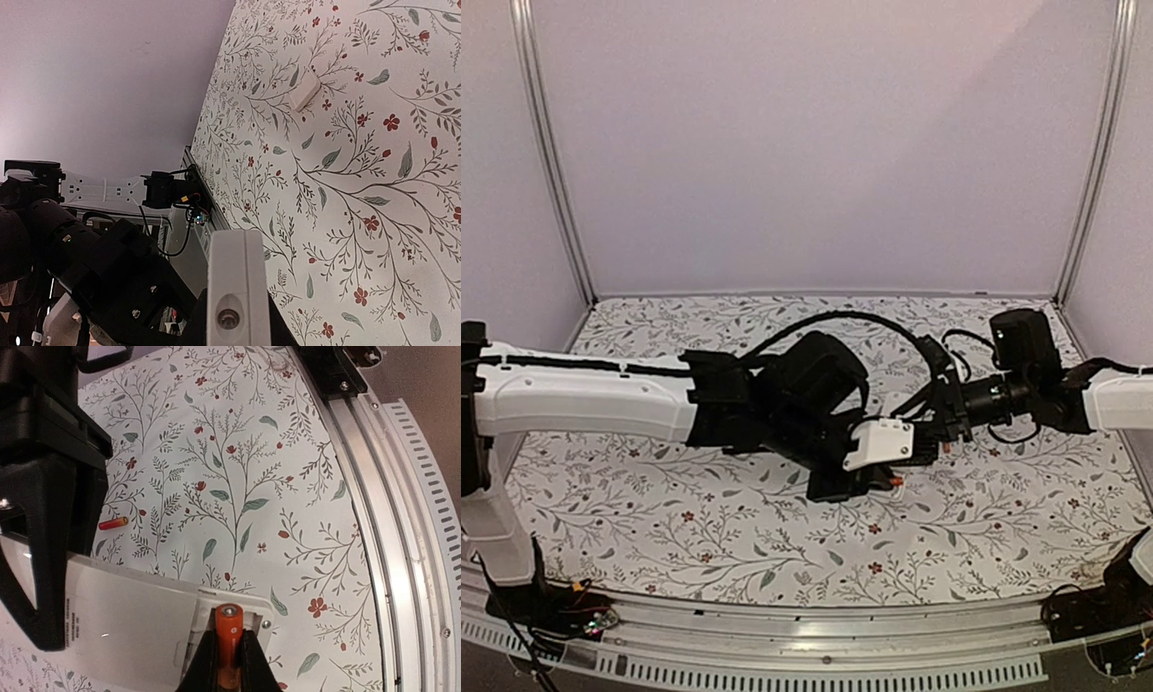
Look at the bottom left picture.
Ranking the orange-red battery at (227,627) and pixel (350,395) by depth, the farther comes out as pixel (350,395).
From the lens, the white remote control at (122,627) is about 8.4 centimeters away.
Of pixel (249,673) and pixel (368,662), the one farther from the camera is pixel (368,662).
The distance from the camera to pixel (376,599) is 20.0 centimeters.
